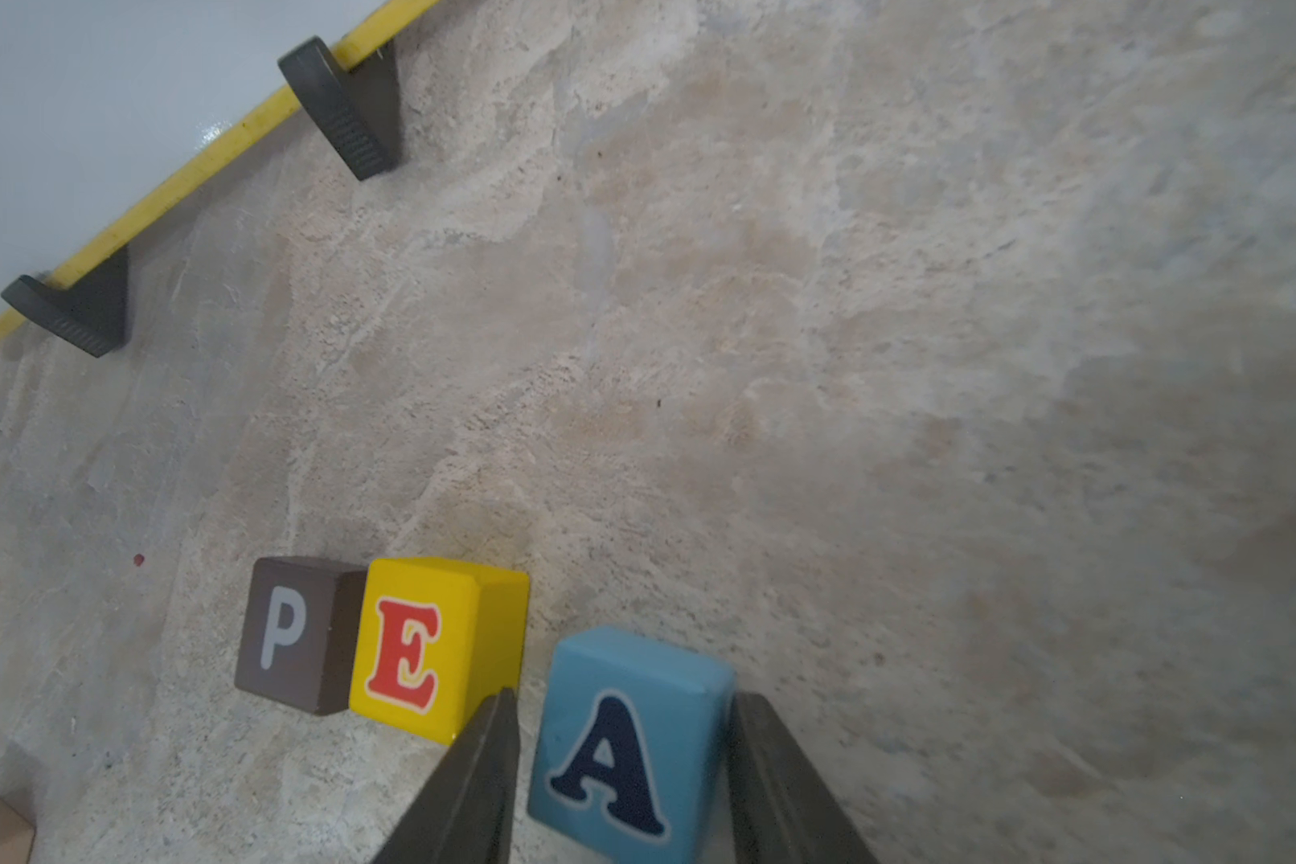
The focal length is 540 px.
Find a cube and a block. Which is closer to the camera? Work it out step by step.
Cube: at (305, 594), depth ≈ 13.0 cm
Block: at (632, 735), depth ≈ 8.7 cm
Comparison: 8.7 < 13.0
Answer: block
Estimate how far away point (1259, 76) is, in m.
0.09
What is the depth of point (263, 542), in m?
0.16
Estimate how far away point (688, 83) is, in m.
0.13
